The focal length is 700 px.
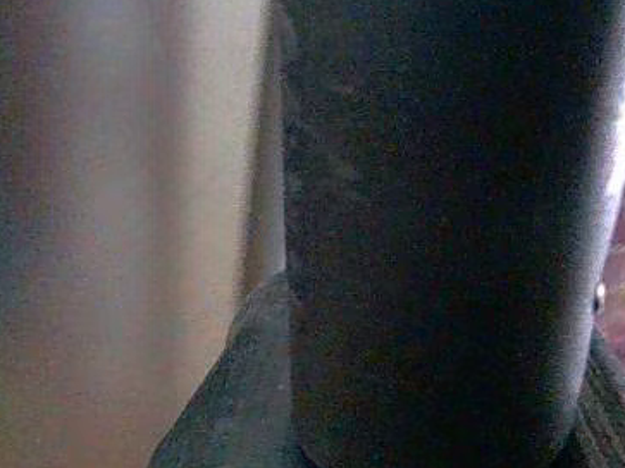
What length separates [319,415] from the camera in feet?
0.19

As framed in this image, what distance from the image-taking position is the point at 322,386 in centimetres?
5.7

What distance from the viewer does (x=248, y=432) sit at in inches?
2.41

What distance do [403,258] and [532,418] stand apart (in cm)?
1.8

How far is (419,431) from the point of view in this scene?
5.5 centimetres

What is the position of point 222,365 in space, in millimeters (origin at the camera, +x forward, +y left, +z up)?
(71, 9, -14)

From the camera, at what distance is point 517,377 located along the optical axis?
55mm

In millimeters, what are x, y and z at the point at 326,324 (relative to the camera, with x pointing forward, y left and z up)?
(56, -1, -7)

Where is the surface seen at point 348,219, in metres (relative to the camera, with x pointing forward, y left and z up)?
(0.053, -0.003, 0.001)

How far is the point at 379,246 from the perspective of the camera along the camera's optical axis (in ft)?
0.17

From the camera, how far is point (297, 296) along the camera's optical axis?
58mm

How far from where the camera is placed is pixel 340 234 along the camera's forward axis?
0.175 ft

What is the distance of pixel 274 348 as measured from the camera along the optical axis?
0.231 ft
